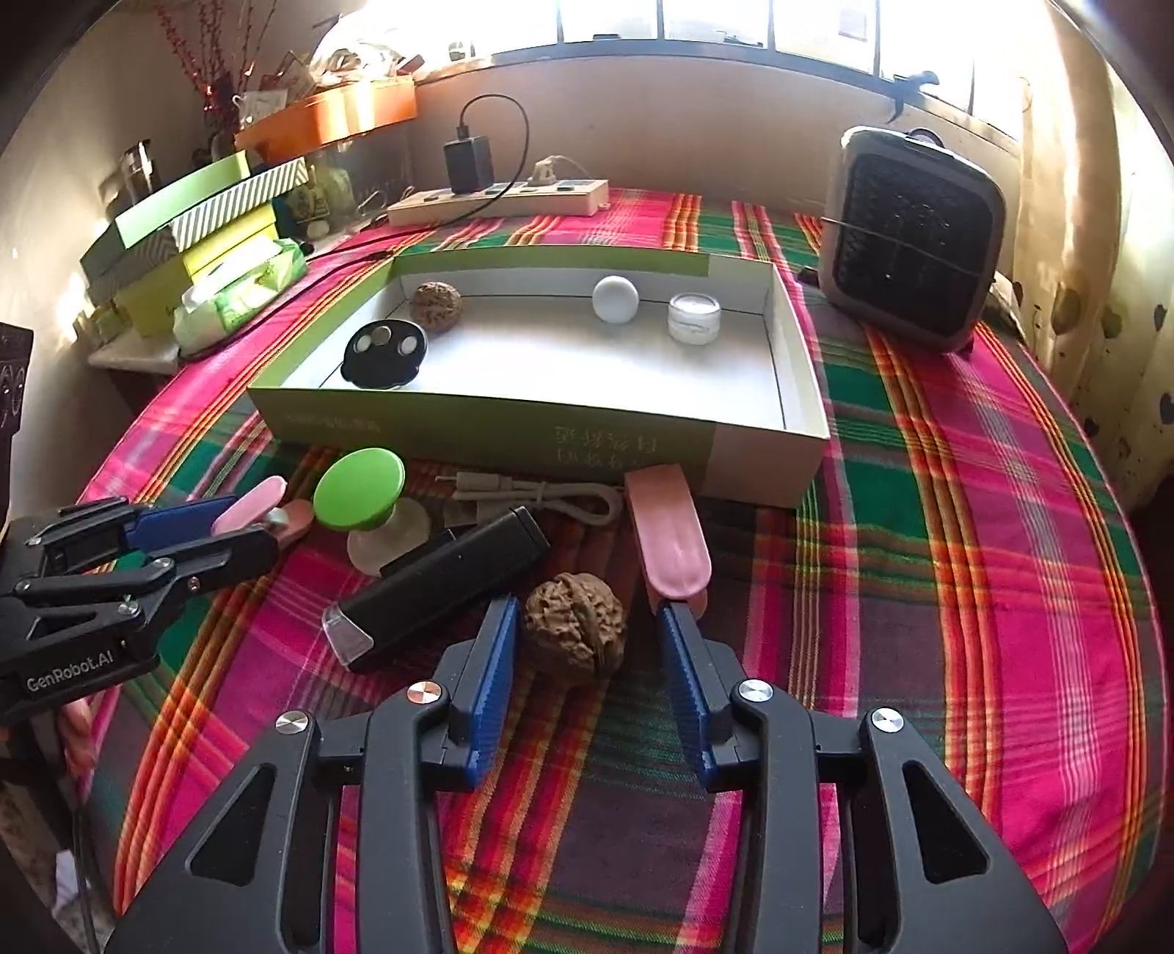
which is deeper the white ball or the green disc
The white ball
What's the grasp width for the walnut at (x=572, y=614)? Give it in mm. A rough figure will do.
25 mm
